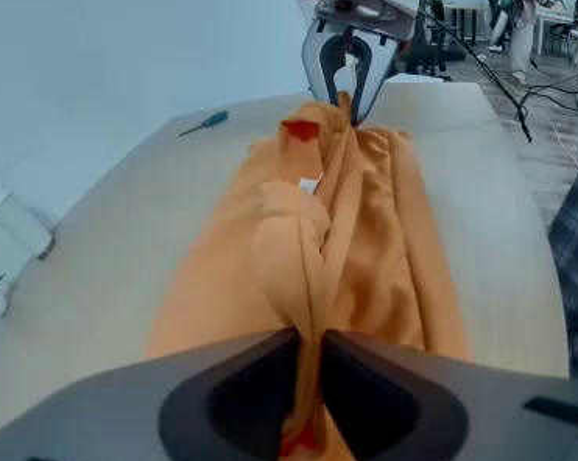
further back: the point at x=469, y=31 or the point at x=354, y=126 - the point at x=469, y=31
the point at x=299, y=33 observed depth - 151cm
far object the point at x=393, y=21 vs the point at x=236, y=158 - the point at x=236, y=158
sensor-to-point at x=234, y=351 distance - 8cm
